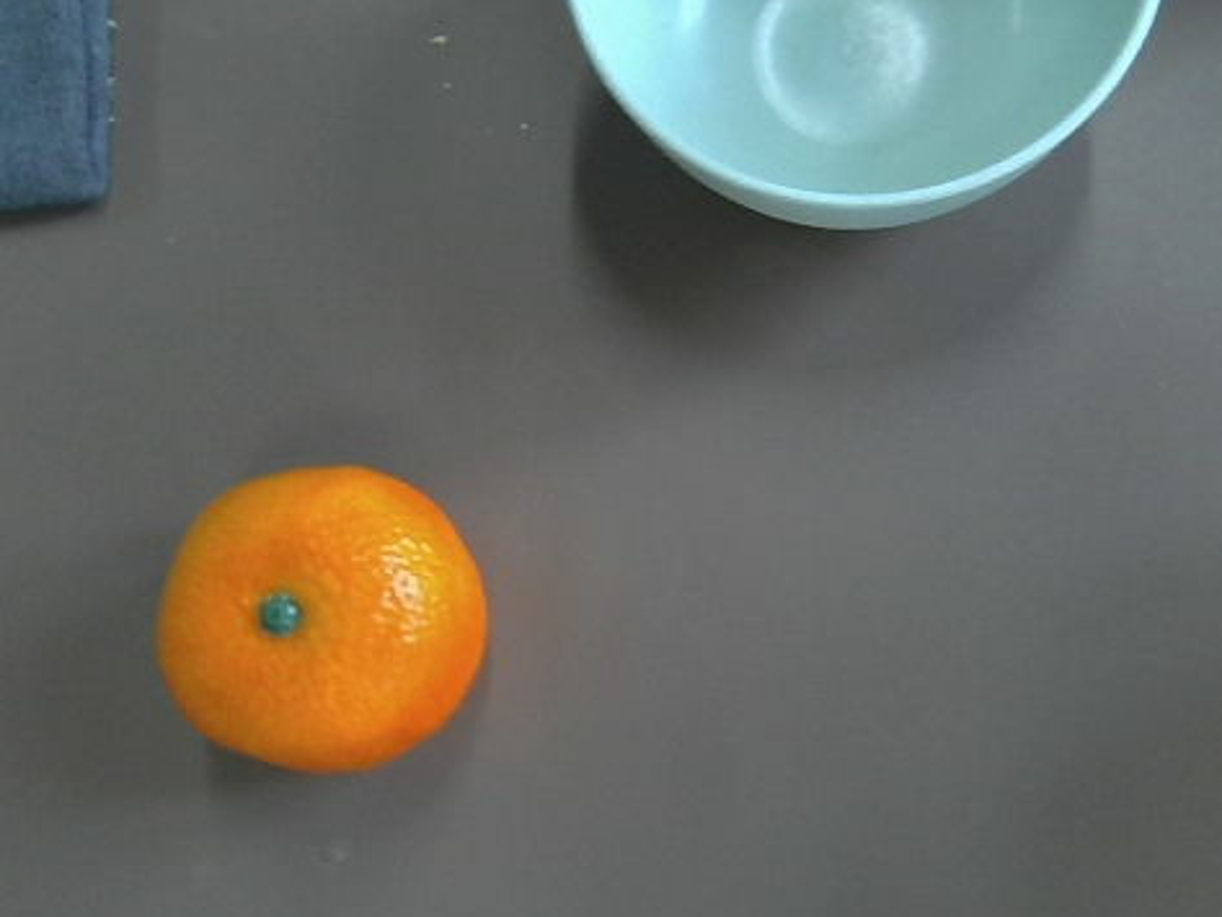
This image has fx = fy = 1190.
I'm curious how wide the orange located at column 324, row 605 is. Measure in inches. 2.8 inches.
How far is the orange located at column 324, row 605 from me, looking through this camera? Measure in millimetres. 253 millimetres.
